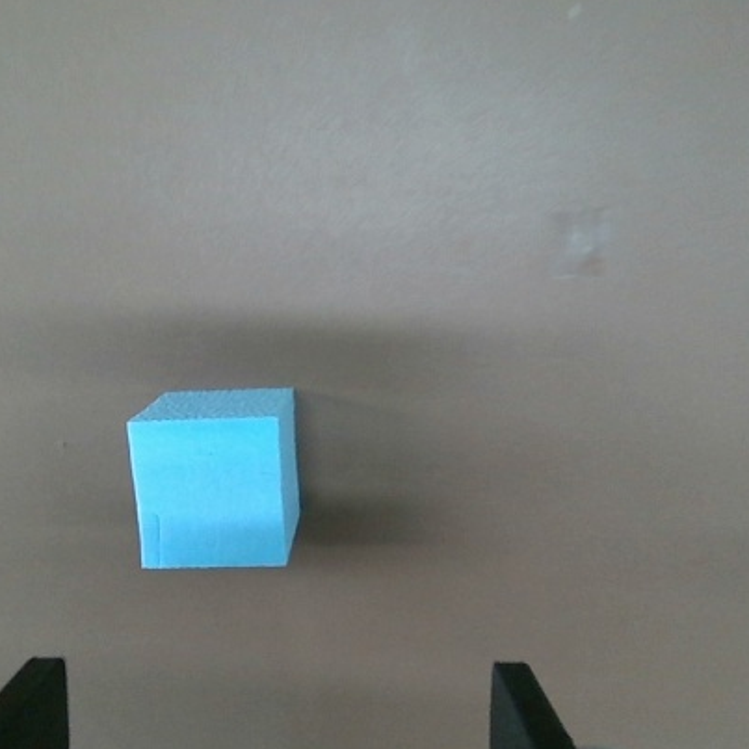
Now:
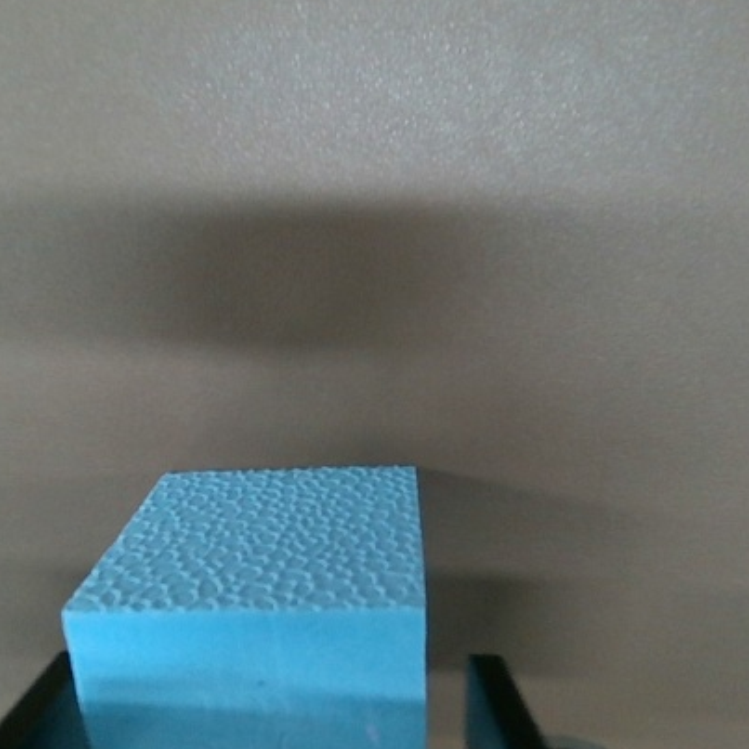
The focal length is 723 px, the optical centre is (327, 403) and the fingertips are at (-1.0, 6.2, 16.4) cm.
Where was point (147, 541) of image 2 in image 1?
[160, 408]
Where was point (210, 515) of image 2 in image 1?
[188, 400]
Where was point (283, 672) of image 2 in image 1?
[220, 445]
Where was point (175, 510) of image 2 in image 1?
[171, 400]
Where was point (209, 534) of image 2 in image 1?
[190, 404]
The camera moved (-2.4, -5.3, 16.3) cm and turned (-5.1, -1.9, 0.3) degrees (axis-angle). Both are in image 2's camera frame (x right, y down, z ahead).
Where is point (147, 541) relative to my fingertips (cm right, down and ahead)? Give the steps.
Same point in image 1: (160, 408)
Lens distortion: small
Corrected for the turn = (160, 408) rotated by (5.1, 1.9, -0.3) degrees = (184, 345)
Disparity in y = 345 - 541 = -196 px
Pixels from centre = 345 - 403 = -58 px
Depth = (focal length * move down - pixels from centre * move ahead) / disparity = (723 * (-5.3) - (-58) * 16.3) / (-196) = (-3831.9 - (-945.4)) / (-196) = -2886.5 / (-196) = 14.7 cm
Right of the camera = (x - centre x) * depth / focal length = (147 - 327) * 14.7 / 723 = -3.7 cm
Down from the camera = (y - centre y) * depth / focal length = (541 - 403) * 14.7 / 723 = 2.8 cm
Offset = (right, down, depth) - fingertips = (-3.7, 2.8, 14.7) - (-1.0, 6.2, 16.4) = (-2.7, -3.4, -1.7) cm
Between the fingers? no
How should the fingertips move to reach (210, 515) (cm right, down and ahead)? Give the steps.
Same point in image 1: (188, 400)
Lens distortion: small
Corrected for the turn = (188, 400) rotated by (5.1, 1.9, -0.3) degrees = (212, 336)
Disparity in y = 336 - 515 = -179 px
Pixels from centre = 336 - 403 = -67 px
Depth = (focal length * move down - pixels from centre * move ahead) / disparity = (723 * (-5.3) - (-67) * 16.3) / (-179) = (-3831.9 - (-1092.1)) / (-179) = -2739.8 / (-179) = 15.3 cm
Right of the camera = (x - centre x) * depth / focal length = (210 - 327) * 15.3 / 723 = -2.5 cm
Down from the camera = (y - centre y) * depth / focal length = (515 - 403) * 15.3 / 723 = 2.4 cm
Offset = (right, down, depth) - fingertips = (-2.5, 2.4, 15.3) - (-1.0, 6.2, 16.4) = (-1.5, -3.8, -1.1) cm
Between the fingers? no
